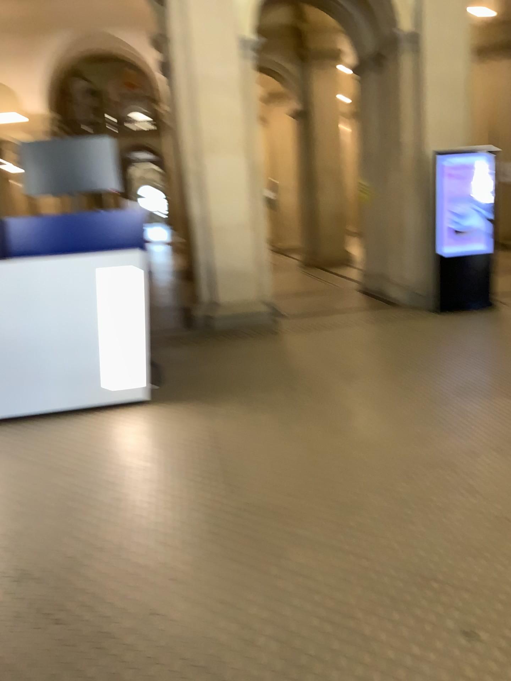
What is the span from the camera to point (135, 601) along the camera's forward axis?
7.00ft

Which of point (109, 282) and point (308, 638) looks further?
point (109, 282)

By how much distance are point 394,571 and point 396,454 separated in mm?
1015

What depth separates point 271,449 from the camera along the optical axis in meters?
3.33

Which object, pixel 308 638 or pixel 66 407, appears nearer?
pixel 308 638

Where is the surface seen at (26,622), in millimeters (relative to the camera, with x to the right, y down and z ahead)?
(-835, 1032, 2070)

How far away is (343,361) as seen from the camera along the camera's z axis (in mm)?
4953

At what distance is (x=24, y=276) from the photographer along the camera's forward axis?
13.1 ft

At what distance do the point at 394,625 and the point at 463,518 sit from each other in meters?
0.75

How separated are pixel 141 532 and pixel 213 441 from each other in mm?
988

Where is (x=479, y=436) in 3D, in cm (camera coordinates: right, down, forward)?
(128, 56, 328)

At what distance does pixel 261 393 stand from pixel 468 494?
1.92 m

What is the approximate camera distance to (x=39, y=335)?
13.4ft

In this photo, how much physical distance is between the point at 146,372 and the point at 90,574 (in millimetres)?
2176

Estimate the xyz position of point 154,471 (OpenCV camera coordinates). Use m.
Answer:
(-0.57, 0.74, 3.19)

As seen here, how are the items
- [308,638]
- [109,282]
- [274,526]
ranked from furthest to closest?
[109,282], [274,526], [308,638]

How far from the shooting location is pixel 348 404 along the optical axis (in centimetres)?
394

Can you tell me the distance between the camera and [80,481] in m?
3.13

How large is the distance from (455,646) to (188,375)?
3.38 metres

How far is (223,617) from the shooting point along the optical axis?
2.02m

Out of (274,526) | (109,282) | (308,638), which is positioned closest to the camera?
(308,638)

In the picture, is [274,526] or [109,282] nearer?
[274,526]

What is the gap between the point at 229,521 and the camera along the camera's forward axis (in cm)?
262
